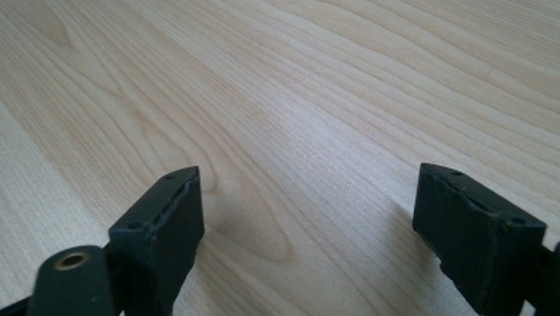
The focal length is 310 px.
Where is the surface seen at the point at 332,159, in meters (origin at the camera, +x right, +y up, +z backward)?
(0.020, -0.001, -0.119)

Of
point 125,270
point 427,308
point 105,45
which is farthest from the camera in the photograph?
point 105,45

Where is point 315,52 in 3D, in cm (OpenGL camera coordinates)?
(1.7, 5.1, -14.9)

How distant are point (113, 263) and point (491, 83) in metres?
0.154

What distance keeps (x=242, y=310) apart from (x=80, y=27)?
16.7 cm

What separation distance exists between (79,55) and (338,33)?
0.130 metres

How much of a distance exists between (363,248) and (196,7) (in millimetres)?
150

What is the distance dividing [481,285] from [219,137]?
0.098 m

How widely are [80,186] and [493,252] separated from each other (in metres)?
0.131

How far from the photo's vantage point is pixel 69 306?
0.157 ft

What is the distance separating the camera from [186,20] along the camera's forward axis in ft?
0.543

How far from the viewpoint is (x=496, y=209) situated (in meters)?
0.062

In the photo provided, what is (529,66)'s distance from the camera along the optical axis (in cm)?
13.8

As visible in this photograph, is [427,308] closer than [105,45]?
Yes

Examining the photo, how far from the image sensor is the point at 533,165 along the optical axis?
114mm

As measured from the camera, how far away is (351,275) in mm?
97

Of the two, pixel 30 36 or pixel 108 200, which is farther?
pixel 30 36

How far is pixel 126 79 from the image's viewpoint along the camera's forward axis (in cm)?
14.5

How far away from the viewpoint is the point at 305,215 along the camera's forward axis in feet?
0.355

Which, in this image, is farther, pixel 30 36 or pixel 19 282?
pixel 30 36

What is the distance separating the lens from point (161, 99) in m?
0.138

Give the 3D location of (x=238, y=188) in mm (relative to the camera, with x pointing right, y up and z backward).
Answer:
(-15, -11, -115)

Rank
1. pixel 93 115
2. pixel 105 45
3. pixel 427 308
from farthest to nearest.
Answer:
1. pixel 105 45
2. pixel 93 115
3. pixel 427 308
